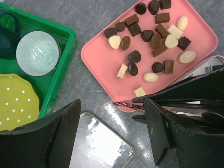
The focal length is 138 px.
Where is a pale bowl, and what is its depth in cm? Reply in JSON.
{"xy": [37, 52], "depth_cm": 35.7}
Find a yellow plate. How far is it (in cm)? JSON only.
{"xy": [14, 101], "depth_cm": 38.8}
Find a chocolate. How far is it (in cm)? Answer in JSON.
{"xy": [150, 35], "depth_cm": 34.8}
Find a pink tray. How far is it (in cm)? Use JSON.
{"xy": [105, 59], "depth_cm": 37.3}
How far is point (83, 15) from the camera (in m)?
0.381
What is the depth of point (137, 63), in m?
0.366
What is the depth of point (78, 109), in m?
0.141
